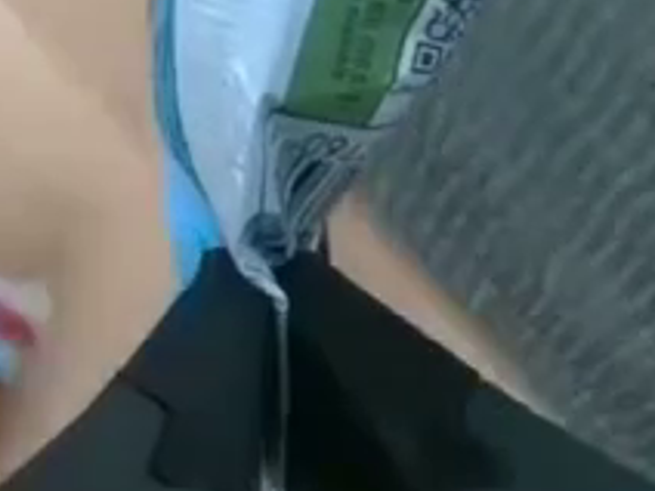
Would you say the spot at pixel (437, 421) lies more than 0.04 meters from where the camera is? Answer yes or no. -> Yes.
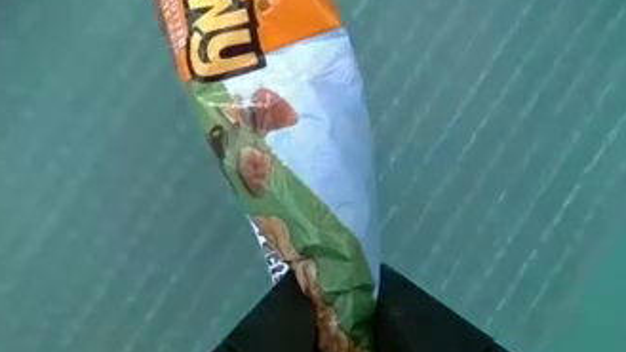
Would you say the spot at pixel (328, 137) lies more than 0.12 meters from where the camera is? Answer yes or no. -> No.
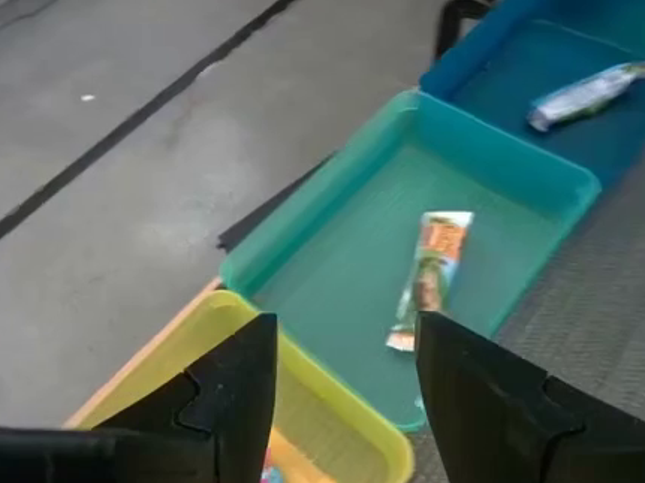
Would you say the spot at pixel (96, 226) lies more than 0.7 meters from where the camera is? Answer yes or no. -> Yes.
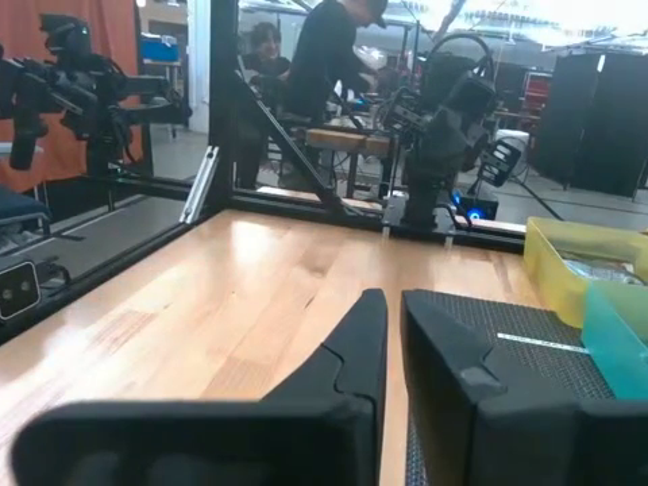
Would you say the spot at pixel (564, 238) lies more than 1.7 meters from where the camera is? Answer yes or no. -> No.
